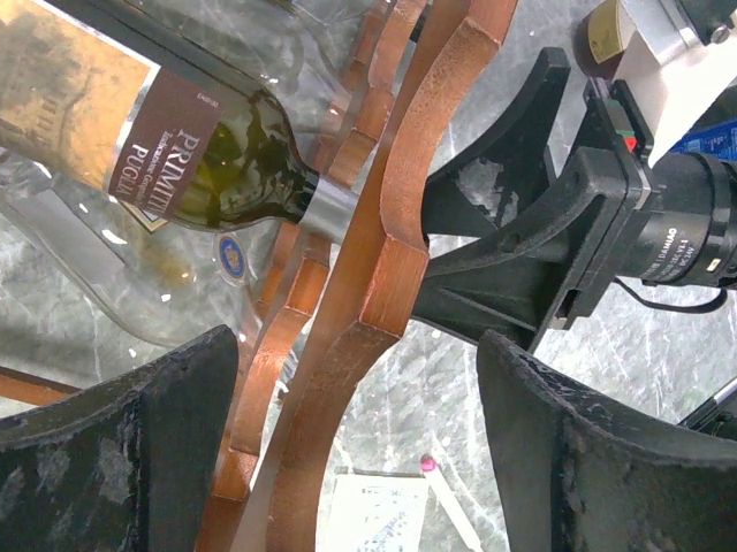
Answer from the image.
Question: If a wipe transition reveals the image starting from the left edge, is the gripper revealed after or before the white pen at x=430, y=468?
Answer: before

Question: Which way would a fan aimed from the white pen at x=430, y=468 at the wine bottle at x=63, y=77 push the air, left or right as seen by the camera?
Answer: left

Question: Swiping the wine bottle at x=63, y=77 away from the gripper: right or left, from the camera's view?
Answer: left

